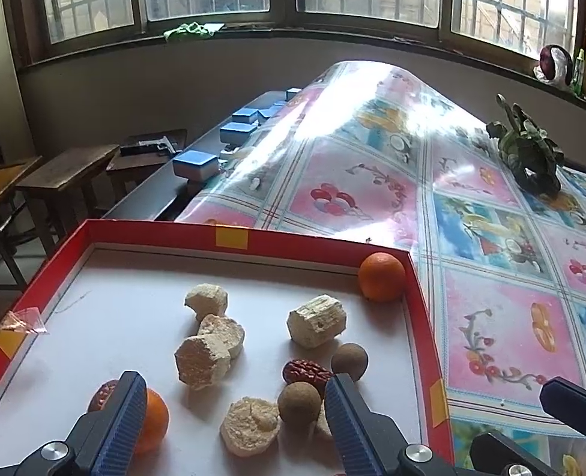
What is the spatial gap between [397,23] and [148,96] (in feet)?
3.532

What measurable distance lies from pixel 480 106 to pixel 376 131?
3.443ft

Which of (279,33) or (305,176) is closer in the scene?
(305,176)

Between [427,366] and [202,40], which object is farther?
[202,40]

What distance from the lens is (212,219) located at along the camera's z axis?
32.2 cm

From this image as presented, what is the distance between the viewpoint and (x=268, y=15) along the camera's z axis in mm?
1324

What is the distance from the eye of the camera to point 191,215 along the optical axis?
1.060 feet

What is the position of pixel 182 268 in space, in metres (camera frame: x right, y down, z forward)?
(-0.084, 0.022, 0.273)

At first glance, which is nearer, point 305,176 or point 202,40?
point 305,176

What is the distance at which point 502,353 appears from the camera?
23.3 centimetres

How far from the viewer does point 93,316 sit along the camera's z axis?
0.731 ft

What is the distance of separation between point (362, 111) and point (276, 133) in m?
0.138

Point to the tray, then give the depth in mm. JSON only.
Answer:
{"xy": [143, 230], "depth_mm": 278}

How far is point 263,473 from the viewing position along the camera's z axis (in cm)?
15.2

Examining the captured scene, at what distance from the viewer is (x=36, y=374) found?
0.177 m

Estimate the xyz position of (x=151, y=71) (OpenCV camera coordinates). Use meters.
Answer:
(-0.559, -0.724, 1.371)

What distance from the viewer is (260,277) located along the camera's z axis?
0.894ft

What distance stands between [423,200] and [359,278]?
0.193 metres
